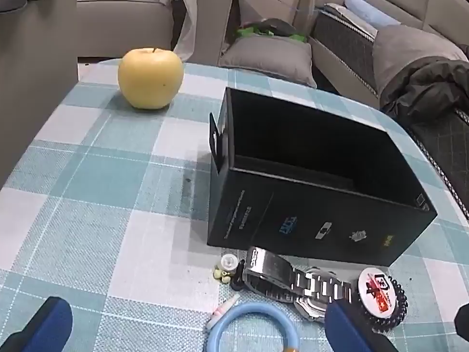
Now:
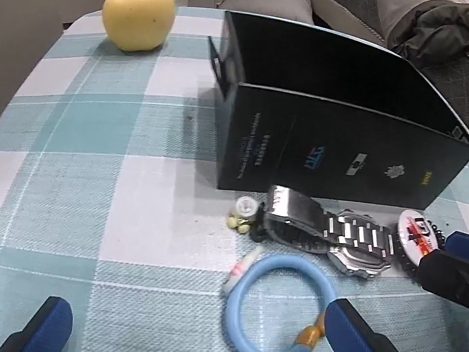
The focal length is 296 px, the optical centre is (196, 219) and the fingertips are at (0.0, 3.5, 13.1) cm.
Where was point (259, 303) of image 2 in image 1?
[234, 339]
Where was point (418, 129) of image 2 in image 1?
[379, 202]
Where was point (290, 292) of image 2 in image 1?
[260, 331]
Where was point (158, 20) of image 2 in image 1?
[168, 85]
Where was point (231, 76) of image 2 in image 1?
[225, 151]
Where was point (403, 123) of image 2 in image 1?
[366, 198]
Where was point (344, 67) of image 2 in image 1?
[328, 139]
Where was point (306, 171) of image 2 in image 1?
[280, 235]
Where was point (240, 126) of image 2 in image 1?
[228, 200]
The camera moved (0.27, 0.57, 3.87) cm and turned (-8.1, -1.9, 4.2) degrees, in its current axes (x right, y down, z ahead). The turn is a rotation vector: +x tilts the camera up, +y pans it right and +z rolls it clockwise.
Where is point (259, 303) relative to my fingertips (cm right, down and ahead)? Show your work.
Match in image 1: (234, 339)
Lens distortion: too large to triangulate
Estimated depth ≈ 13.8 cm
Right of the camera ≈ 3.1 cm
Down from the camera ≈ 4.1 cm
Offset = (right, down, depth) - fingertips = (3.1, 4.1, 13.8) - (0.0, 3.5, 13.1) = (3.1, 0.6, 0.7) cm
Between the fingers? maybe
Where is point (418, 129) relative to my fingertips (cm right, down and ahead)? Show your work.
Match in image 1: (379, 202)
Lens distortion: too large to triangulate
Estimated depth ≈ 12.3 cm
Right of the camera ≈ 12.1 cm
Down from the camera ≈ -4.9 cm
Offset = (right, down, depth) - fingertips = (12.1, -4.9, 12.3) - (0.0, 3.5, 13.1) = (12.1, -8.4, -0.8) cm
Between the fingers? no
